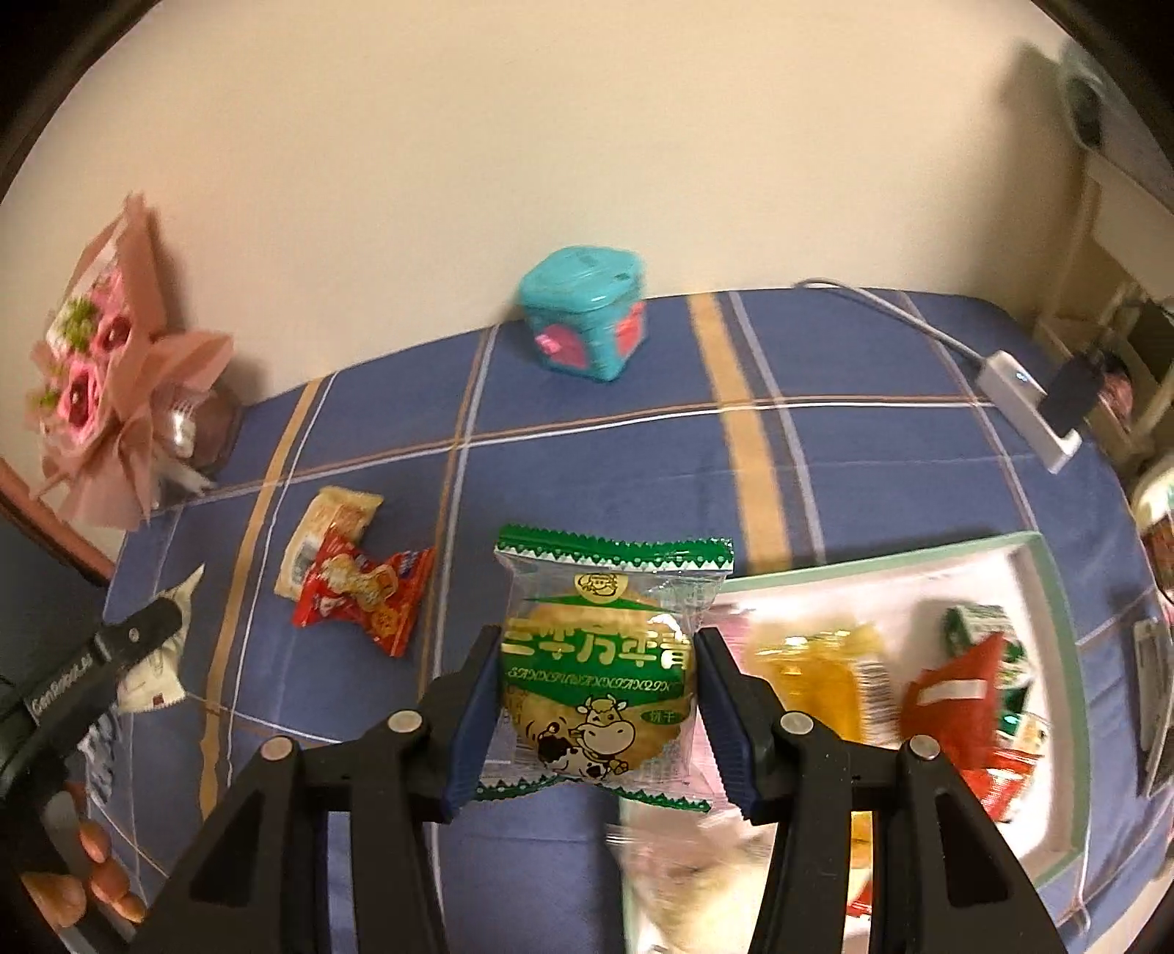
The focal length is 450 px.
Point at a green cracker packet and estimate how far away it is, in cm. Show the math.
Pixel: (601, 617)
Edges: (501, 661), (696, 676)
Apparent span = √((696 - 501)² + (676 - 661)²) = 196 px
Real span ≈ 4.6 cm
Distance from the camera = focal length · real span / apparent span = 450 · 4.6 / 196 = 10.6 cm
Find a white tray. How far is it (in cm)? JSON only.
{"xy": [902, 594], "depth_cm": 22.2}
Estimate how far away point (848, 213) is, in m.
0.30
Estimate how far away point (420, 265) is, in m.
0.35
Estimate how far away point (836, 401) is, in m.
0.30
